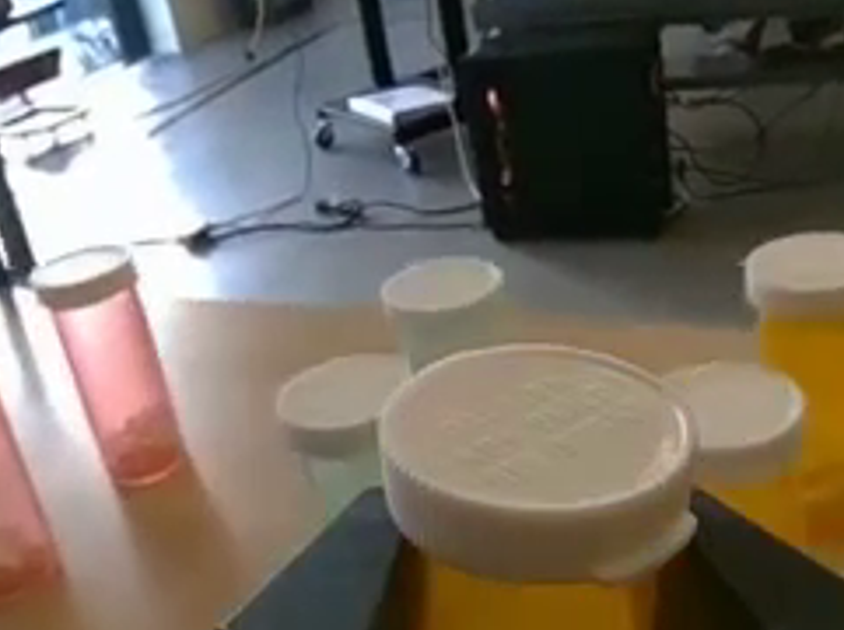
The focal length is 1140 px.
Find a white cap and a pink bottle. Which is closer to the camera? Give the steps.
White cap: at (334, 393), depth: about 21.2 cm
Pink bottle: at (85, 285), depth: about 28.6 cm
Comparison: 21.2 < 28.6
Closer: white cap
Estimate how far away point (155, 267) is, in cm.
309.1
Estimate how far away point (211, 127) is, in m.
4.131
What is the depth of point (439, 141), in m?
3.551
